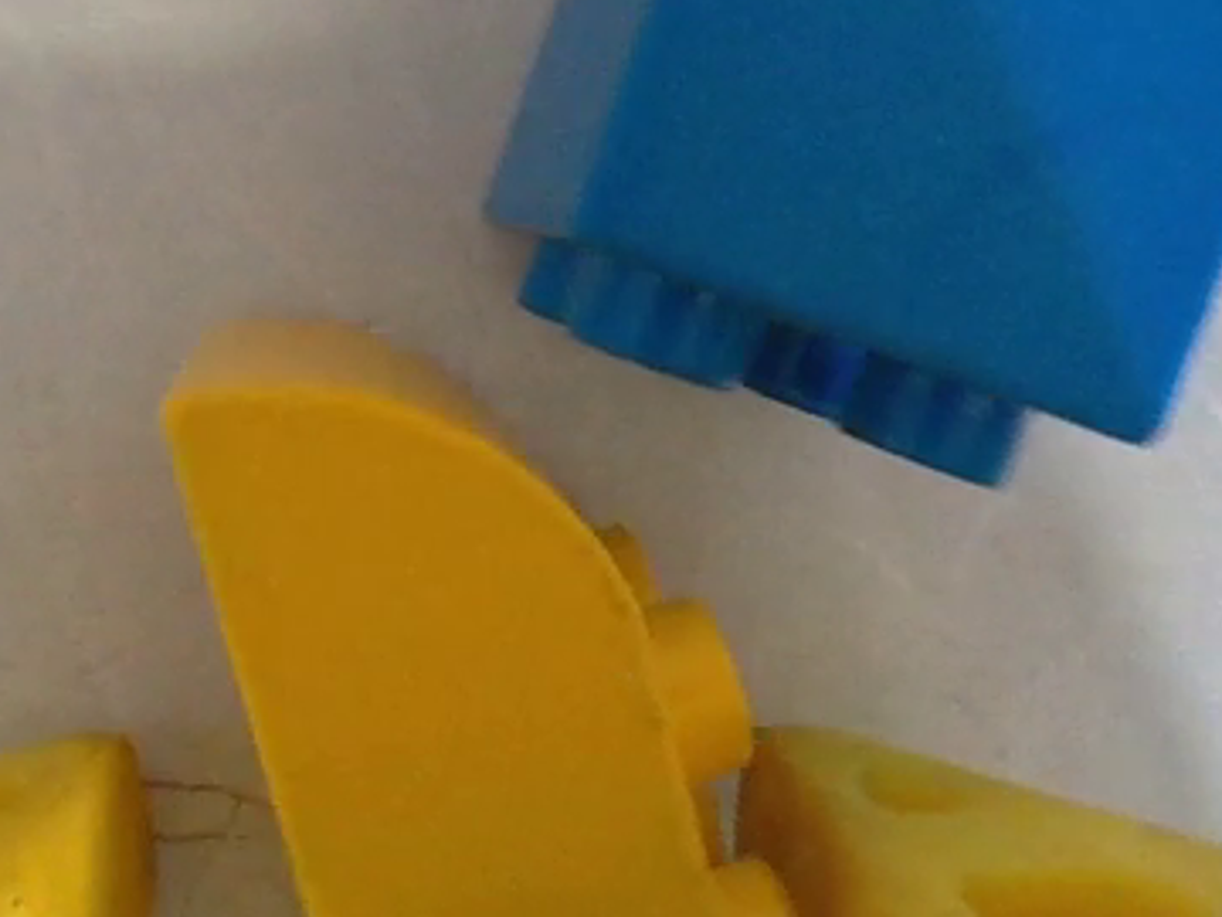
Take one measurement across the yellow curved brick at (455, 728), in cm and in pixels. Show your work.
Physical size ≈ 2.5 cm
Opposite edges: (267, 782), (727, 651)
Size in the image = √((727 - 267)² + (782 - 651)²) = 478 px
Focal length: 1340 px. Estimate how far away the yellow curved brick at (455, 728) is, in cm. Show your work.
Distance from the camera = focal length × physical size / size in the image = 1340 × 2.5 / 478 = 7.0 cm
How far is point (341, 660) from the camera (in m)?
0.066
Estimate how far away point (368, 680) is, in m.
0.066
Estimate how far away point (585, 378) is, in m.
0.094
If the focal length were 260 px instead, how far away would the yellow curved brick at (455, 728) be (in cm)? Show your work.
Distance from the camera = focal length × physical size / size in the image = 260 × 2.5 / 478 = 1.4 cm
